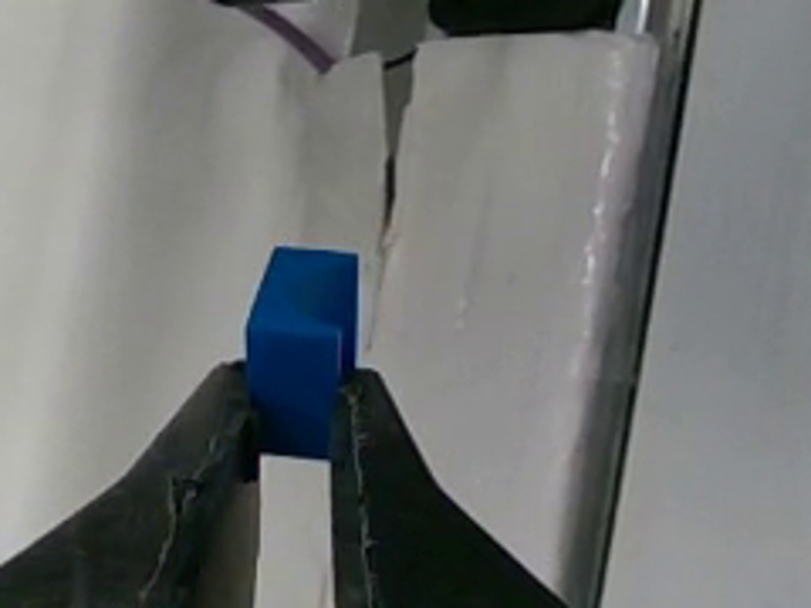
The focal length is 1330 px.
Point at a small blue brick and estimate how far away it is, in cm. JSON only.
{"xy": [299, 339], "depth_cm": 13.4}
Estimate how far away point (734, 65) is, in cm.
34.9
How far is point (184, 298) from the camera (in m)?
0.527
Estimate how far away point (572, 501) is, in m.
0.353
